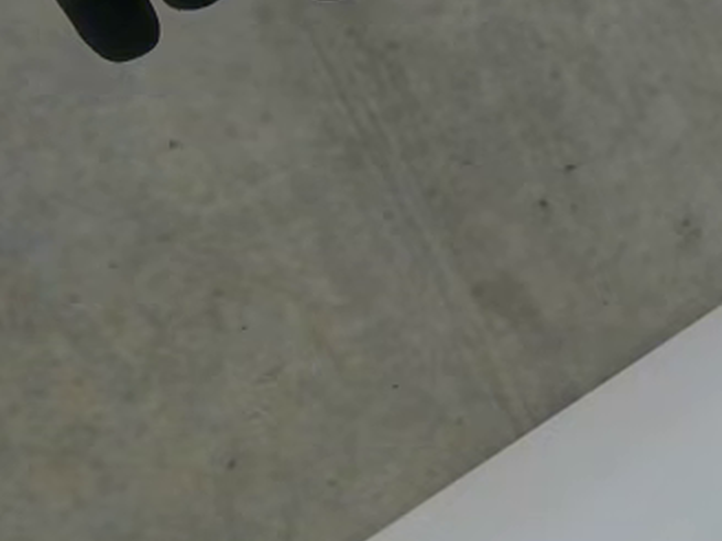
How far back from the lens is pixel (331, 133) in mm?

655mm

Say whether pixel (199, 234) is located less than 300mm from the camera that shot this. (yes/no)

No

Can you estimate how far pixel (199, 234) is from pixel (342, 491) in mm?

213mm

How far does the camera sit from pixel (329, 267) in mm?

647mm

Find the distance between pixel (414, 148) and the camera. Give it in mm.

669mm

